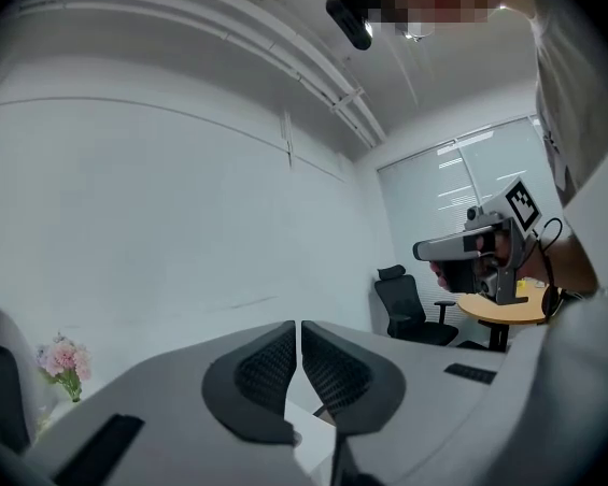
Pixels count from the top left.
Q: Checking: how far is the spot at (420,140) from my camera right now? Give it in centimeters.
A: 162.2 cm
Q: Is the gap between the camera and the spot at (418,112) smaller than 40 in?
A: no
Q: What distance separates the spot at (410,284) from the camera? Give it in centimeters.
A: 164.2 cm
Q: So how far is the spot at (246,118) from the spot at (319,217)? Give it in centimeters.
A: 97.0 cm
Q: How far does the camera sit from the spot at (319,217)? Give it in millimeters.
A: 1340 mm
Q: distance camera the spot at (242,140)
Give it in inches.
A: 36.9 in
